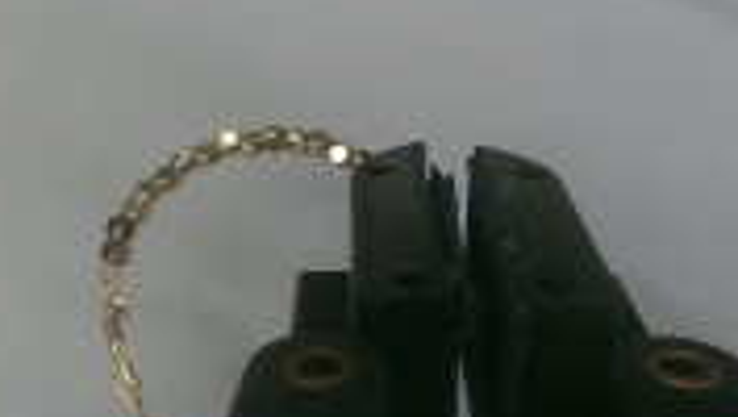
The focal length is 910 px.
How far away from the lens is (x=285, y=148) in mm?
161

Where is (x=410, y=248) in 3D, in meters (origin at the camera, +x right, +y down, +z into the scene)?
(0.004, 0.004, 0.085)

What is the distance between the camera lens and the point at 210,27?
0.175 metres

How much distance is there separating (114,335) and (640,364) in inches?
3.84

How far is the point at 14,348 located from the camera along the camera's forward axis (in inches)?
5.84

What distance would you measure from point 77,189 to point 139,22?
0.037m

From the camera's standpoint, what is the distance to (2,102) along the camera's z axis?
0.168m

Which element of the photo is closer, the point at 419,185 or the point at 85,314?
the point at 419,185

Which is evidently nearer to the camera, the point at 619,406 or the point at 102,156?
the point at 619,406

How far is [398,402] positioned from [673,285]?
0.091 metres

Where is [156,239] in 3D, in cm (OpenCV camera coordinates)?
(-3.7, 0.5, 15.6)

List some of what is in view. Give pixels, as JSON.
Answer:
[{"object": "thin gold chain bracelet", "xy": [164, 260]}]

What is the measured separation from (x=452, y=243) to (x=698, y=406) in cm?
2.9

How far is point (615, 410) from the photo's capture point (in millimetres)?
70

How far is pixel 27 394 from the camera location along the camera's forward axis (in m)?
0.145

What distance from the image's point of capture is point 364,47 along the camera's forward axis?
0.571 feet

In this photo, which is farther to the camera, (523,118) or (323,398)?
(523,118)

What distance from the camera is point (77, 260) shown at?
0.508 ft
